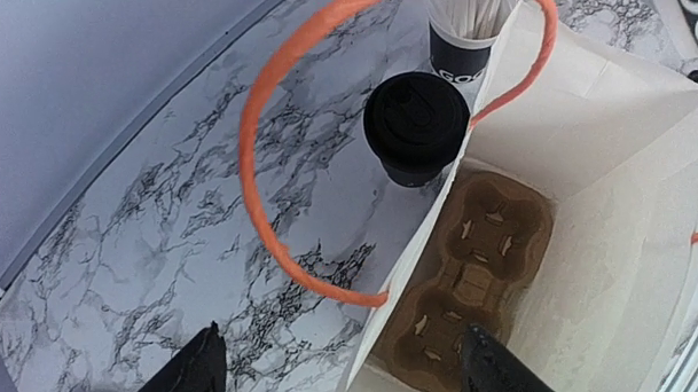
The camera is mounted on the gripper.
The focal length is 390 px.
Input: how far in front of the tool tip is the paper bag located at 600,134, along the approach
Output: 4.8 in
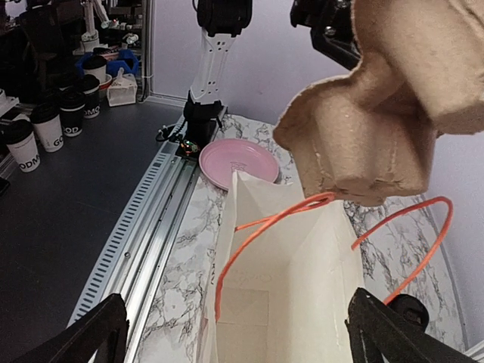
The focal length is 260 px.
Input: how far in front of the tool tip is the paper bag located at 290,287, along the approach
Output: 6.7 in
